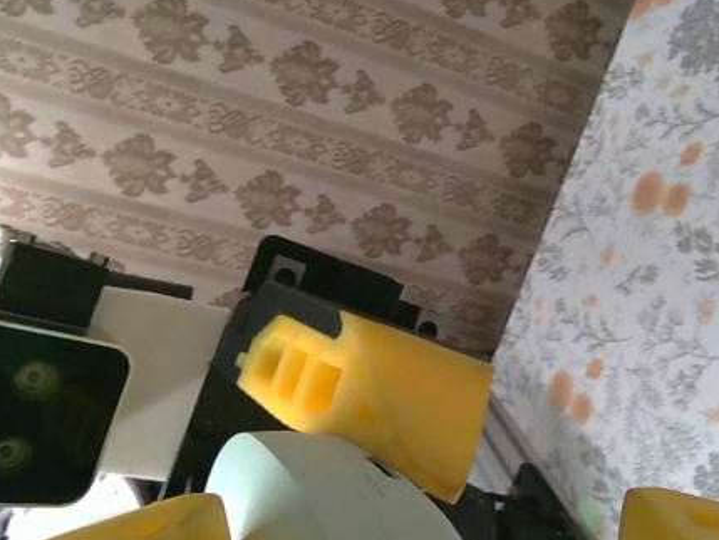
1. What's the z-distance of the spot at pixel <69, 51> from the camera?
Roughly 65.3 cm.
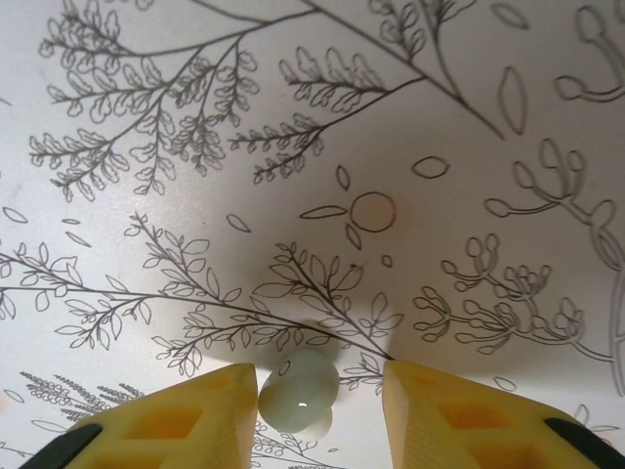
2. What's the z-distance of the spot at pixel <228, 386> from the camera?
Roughly 7.7 cm.
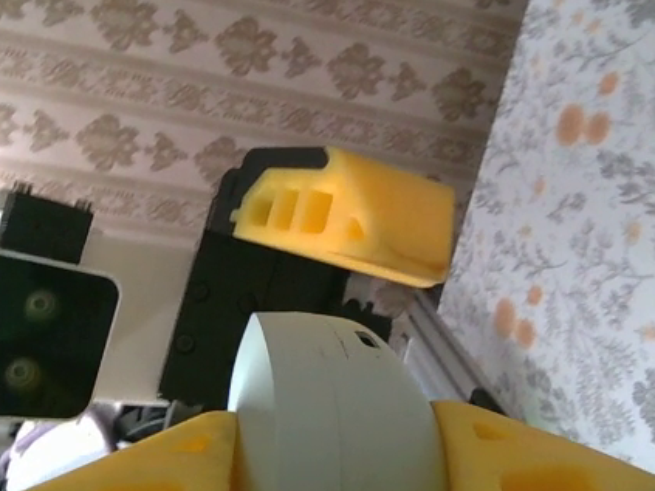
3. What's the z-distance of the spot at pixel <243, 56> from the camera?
Roughly 69.2 cm.
